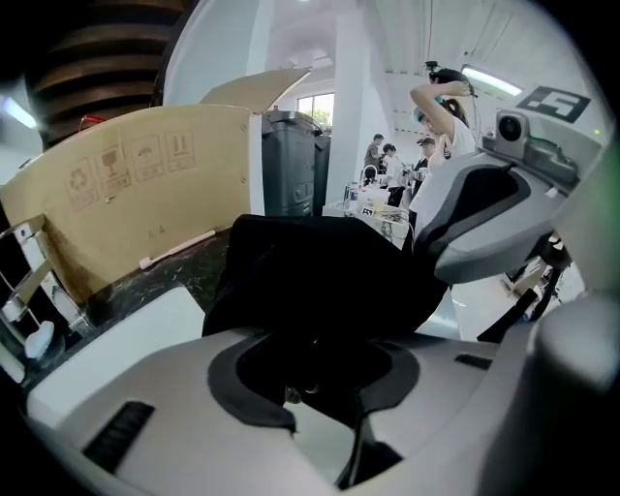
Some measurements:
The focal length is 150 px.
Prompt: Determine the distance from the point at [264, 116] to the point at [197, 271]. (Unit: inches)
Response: 33.2 in.

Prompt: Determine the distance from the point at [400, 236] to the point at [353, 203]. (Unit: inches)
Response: 16.9 in.

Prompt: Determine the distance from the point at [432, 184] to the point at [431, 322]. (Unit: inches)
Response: 6.6 in.

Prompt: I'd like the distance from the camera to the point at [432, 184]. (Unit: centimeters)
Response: 7.2 cm.

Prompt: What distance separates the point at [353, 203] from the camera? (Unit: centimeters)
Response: 95.3 cm.

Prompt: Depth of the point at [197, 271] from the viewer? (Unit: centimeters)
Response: 20.3 cm.

